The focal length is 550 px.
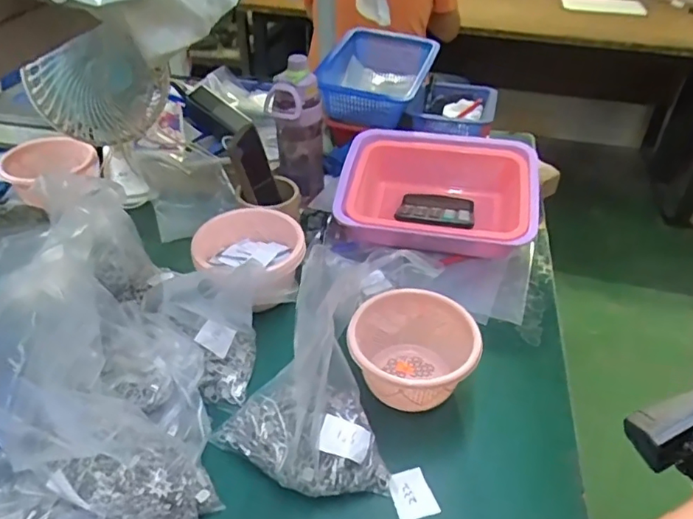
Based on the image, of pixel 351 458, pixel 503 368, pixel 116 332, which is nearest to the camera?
pixel 351 458

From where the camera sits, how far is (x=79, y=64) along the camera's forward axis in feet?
2.705

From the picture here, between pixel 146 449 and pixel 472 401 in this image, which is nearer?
pixel 146 449

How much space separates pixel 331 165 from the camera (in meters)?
1.083

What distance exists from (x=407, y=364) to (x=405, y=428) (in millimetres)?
102

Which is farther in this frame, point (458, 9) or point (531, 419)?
point (458, 9)

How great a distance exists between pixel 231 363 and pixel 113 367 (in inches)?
5.42

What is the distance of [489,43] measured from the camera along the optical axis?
2613 millimetres

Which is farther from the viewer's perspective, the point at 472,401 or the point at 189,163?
the point at 189,163

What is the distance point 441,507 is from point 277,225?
444 millimetres

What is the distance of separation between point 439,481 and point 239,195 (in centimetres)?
51.4

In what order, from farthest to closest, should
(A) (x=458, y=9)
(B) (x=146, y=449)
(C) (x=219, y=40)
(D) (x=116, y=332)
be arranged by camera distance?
(C) (x=219, y=40)
(A) (x=458, y=9)
(D) (x=116, y=332)
(B) (x=146, y=449)

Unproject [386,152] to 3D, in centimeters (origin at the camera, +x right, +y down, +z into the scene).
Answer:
(7.1, -18.9, 96.2)

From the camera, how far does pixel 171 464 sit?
0.505m

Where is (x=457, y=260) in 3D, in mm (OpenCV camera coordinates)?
(184, 2, 908)

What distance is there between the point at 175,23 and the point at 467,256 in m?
0.649

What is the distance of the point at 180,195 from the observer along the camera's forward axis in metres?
1.003

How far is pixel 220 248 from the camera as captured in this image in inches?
32.60

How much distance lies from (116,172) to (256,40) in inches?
61.49

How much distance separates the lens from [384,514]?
56.3cm

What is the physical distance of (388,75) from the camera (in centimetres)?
124.5

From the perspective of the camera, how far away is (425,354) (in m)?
0.724

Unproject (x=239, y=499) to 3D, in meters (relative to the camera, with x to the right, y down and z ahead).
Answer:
(-0.113, 0.252, 0.575)
